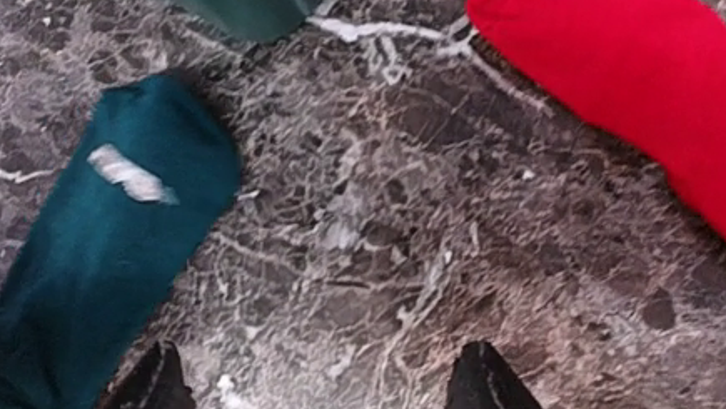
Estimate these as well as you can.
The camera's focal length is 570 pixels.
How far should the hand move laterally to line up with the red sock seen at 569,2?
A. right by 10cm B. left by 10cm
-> A.
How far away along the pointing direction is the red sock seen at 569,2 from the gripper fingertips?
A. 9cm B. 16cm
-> B.
